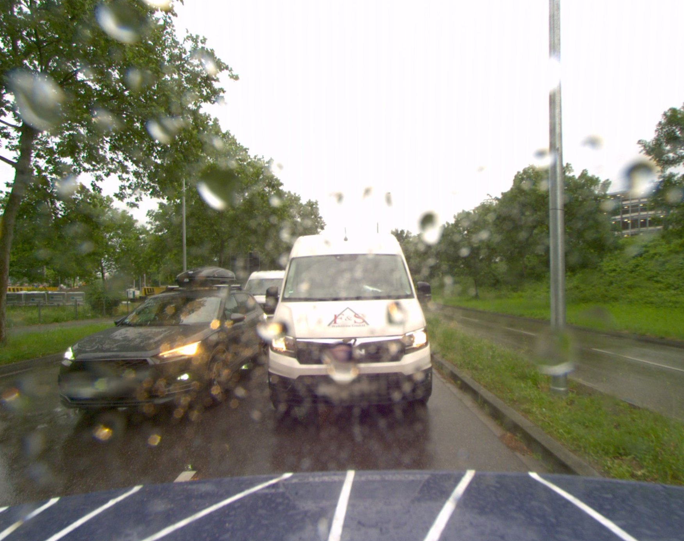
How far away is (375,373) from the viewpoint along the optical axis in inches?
147

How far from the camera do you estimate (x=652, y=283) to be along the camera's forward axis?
22683mm

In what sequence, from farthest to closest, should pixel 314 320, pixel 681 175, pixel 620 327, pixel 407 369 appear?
pixel 620 327 → pixel 681 175 → pixel 314 320 → pixel 407 369

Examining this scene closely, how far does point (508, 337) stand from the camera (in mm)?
12303

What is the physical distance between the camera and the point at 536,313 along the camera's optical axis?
19242 mm

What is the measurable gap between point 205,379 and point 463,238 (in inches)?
1405

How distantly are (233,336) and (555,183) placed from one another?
507 cm

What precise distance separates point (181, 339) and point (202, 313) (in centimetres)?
270

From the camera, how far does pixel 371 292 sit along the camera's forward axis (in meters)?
5.78

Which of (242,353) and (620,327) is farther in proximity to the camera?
(620,327)

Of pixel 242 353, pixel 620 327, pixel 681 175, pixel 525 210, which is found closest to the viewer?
pixel 242 353

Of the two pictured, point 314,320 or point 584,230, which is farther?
point 584,230

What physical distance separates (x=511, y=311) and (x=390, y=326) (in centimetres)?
2055

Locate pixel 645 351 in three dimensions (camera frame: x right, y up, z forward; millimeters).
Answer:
(10295, -2758, 11616)

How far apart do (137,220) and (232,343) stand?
48207mm

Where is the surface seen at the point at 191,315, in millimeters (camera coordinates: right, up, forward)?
(-3142, -956, 7418)

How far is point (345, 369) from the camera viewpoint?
366cm

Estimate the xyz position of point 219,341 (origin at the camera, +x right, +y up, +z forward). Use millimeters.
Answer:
(-1777, -1048, 5128)

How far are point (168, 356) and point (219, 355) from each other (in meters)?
0.84

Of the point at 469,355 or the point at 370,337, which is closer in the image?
the point at 370,337

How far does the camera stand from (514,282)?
145 feet

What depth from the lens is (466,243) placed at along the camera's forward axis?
3652 cm

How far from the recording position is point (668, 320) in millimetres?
14612
